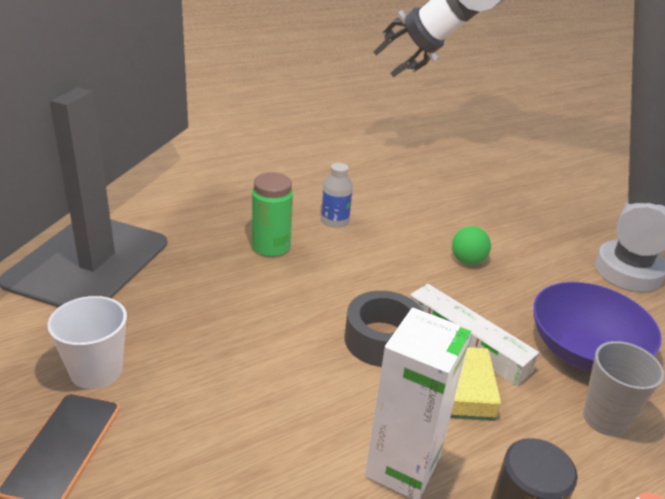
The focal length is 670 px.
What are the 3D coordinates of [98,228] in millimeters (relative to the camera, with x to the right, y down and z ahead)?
(-350, -32, 1024)

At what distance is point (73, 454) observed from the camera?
30.25 inches

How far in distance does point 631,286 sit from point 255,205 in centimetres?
63.8

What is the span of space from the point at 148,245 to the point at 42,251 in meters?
0.16

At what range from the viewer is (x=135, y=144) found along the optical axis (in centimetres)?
110.5

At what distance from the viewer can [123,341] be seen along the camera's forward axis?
853 millimetres

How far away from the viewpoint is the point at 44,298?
3.224 feet

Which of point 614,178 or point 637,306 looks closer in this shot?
point 637,306

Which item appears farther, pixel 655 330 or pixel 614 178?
pixel 614 178

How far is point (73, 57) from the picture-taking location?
916mm

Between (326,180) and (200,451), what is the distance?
1.794ft

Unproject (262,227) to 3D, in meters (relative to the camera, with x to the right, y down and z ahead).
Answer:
(-0.112, -0.036, 1.086)

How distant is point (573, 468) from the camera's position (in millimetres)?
670

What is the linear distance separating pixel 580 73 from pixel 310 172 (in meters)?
1.10

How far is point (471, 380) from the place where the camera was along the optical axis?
86.8 cm

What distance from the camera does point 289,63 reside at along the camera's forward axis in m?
1.89
